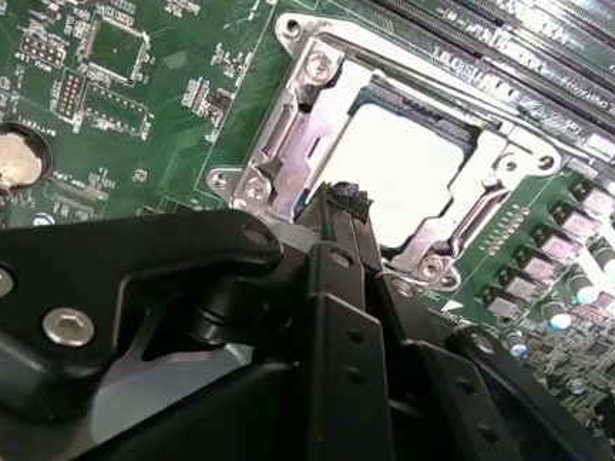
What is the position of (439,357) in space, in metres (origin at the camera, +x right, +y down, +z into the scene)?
(0.023, 0.022, 0.098)

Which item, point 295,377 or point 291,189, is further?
point 291,189

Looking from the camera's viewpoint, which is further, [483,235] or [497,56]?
[483,235]

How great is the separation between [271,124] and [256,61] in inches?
0.76

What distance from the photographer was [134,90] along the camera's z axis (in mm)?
180

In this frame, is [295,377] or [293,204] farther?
[293,204]

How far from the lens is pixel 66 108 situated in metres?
0.184

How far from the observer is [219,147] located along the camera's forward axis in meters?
0.190

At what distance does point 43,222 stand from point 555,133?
7.19 inches

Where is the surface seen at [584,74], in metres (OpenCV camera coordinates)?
(0.083, -0.046, 0.172)

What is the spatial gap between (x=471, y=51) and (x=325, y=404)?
13.1cm

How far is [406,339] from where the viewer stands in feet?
0.348

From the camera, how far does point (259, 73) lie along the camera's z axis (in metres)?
0.177

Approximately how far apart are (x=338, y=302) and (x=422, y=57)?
101mm

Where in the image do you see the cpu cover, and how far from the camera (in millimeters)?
(298, 103), 176 millimeters

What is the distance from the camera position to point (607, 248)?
20.7 centimetres

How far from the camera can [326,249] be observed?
0.121 m

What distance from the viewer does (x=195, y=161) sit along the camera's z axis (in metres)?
0.193
